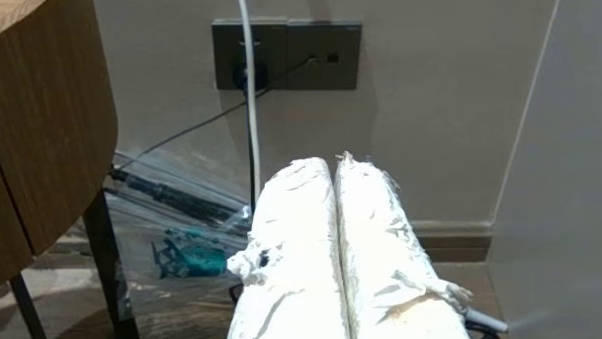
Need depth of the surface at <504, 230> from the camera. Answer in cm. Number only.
92.1
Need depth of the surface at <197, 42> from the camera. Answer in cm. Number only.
76.4
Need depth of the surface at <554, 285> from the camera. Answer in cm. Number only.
75.2
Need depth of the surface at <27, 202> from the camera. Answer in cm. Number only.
40.8
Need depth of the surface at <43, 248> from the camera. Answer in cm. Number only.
43.3
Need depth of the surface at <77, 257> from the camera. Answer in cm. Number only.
101.4
